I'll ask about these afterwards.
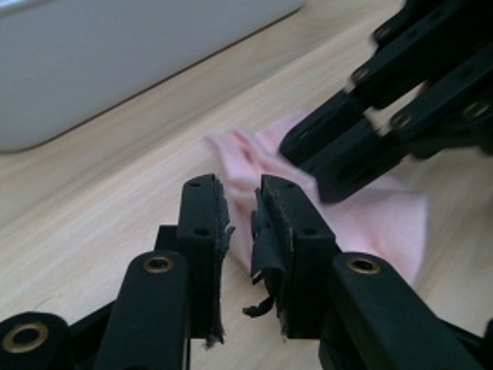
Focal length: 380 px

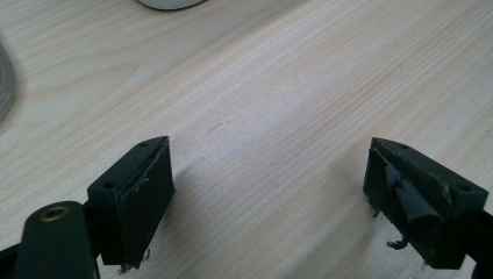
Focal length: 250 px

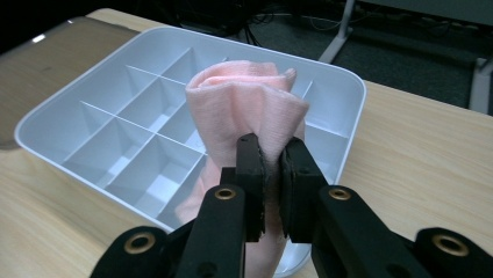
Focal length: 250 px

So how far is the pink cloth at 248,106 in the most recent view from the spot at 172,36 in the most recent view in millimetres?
333
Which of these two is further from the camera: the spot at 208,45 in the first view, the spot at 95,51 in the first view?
spot at 208,45 in the first view
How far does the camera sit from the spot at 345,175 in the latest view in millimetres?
297
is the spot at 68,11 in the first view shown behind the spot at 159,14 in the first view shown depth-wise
no
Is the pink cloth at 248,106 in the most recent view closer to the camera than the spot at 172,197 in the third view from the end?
yes
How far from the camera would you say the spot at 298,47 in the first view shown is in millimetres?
291
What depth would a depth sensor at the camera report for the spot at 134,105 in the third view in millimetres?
308
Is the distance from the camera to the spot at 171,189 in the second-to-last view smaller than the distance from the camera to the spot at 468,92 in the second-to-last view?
yes
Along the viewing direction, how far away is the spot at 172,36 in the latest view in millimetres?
375
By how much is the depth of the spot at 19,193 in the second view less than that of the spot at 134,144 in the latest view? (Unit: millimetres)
220
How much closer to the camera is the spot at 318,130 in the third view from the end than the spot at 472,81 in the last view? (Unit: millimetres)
1116
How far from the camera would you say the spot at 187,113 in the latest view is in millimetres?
311
